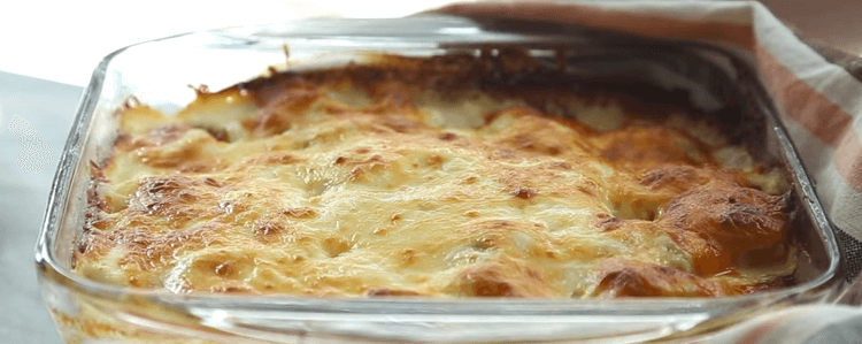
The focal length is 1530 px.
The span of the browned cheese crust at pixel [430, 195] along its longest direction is 20 cm.
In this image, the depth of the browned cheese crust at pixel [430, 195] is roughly 44 cm.
